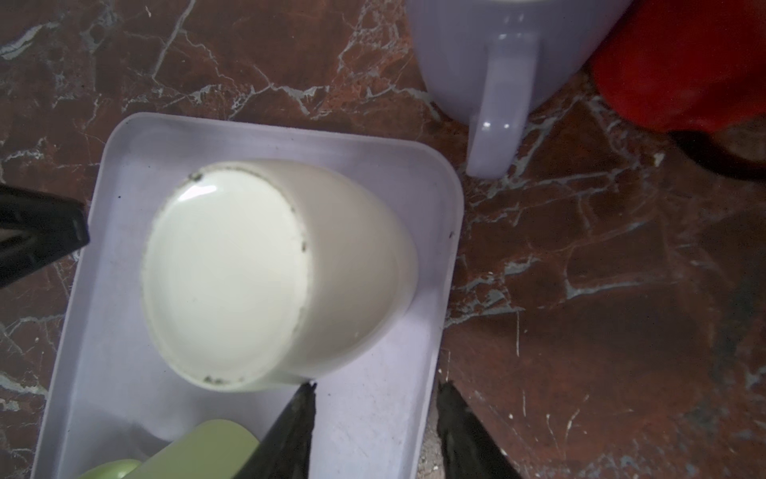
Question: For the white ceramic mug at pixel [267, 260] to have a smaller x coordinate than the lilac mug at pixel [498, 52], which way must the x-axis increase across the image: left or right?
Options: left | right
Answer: right

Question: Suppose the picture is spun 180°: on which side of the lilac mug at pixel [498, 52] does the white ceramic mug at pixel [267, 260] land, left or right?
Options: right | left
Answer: right

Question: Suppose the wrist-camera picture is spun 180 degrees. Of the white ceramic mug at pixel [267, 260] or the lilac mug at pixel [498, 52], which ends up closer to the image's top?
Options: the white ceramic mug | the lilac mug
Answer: the white ceramic mug

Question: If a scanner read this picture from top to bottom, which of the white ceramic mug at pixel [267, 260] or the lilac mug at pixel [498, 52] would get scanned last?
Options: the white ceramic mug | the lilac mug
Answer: the white ceramic mug

